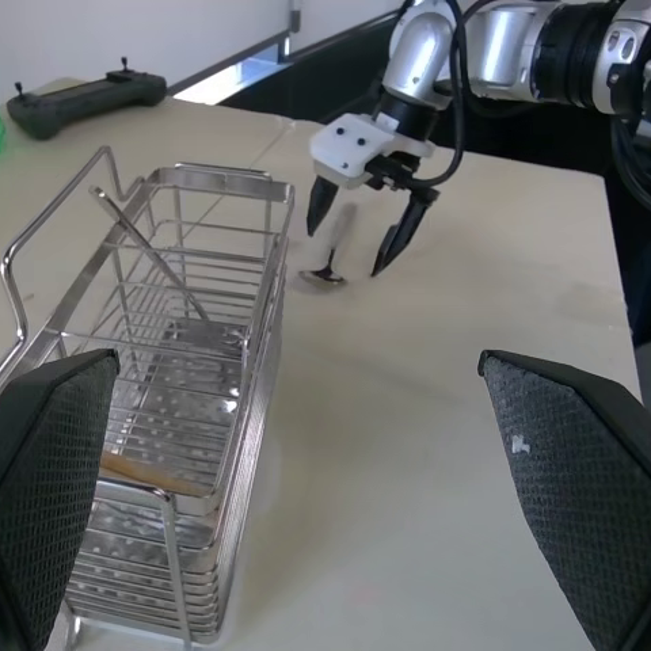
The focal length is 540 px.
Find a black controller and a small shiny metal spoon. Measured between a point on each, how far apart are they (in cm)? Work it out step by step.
Black controller: at (41, 115), depth ≈ 65.6 cm
Small shiny metal spoon: at (324, 278), depth ≈ 44.6 cm
Offset across the image ≈ 38.9 cm
Depth offset = 65.6 − 44.6 = 21.0 cm
Distance = √(offset across the image² + depth offset²) = √(38.9² + 21.0²) = 44.2 cm
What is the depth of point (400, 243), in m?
0.424
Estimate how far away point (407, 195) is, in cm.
55.8
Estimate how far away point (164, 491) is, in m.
0.149
